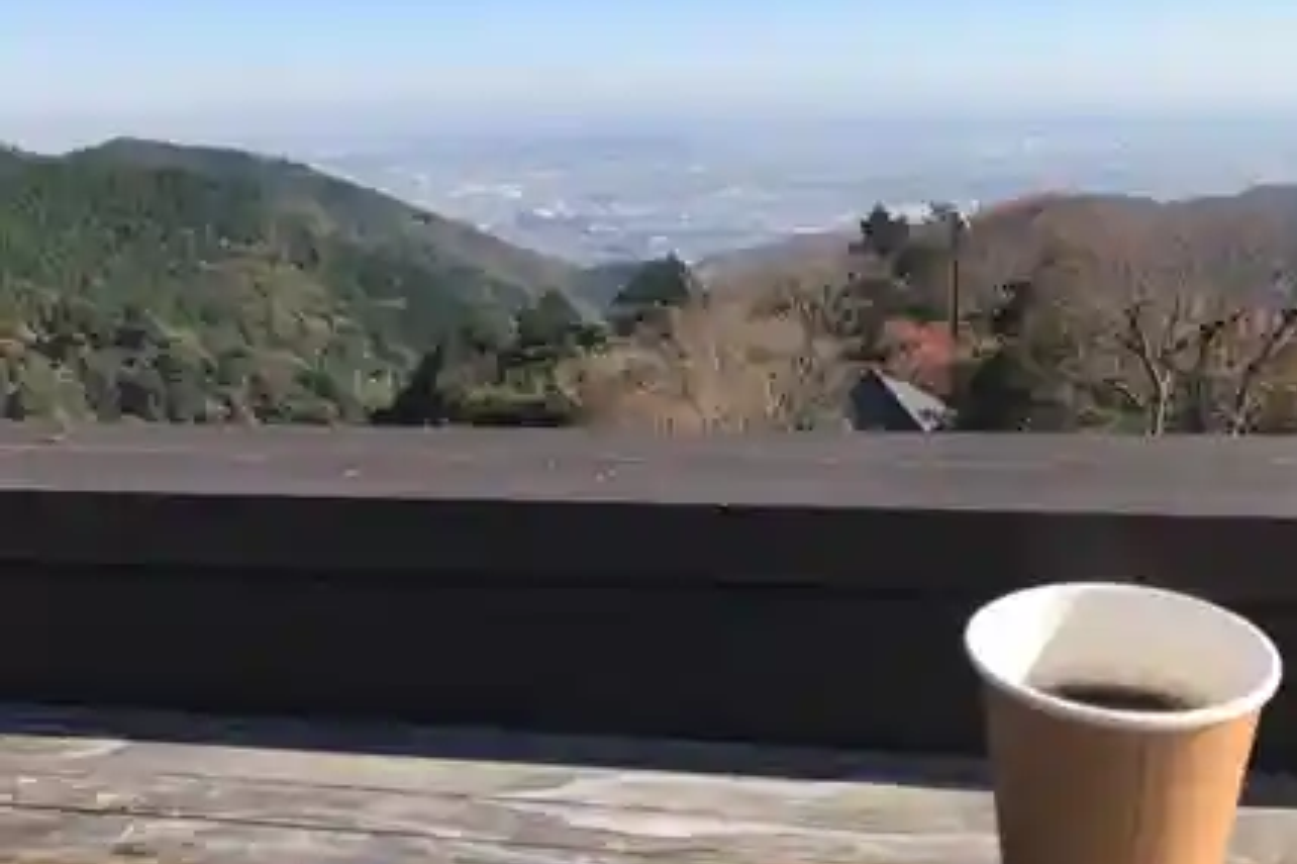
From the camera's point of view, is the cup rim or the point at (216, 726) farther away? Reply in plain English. Of the two, the point at (216, 726) and the cup rim, the farther is the point at (216, 726).
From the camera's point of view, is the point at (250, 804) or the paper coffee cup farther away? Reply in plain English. Of the two, the paper coffee cup and the point at (250, 804), the farther is the point at (250, 804).
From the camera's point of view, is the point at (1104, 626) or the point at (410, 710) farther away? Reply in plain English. Of the two, the point at (410, 710) and the point at (1104, 626), the farther is the point at (410, 710).
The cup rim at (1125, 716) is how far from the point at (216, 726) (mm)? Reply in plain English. A straight line from the point at (216, 726) to the cup rim at (1125, 716) would be 382 millimetres long.
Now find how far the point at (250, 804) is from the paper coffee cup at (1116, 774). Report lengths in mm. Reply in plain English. A string stretched from the paper coffee cup at (1116, 774) to the point at (250, 804) would measure 309 millimetres.
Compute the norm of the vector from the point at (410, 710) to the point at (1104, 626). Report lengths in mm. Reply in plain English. Taking depth into account, the point at (410, 710) and the point at (1104, 626) are 295 millimetres apart.
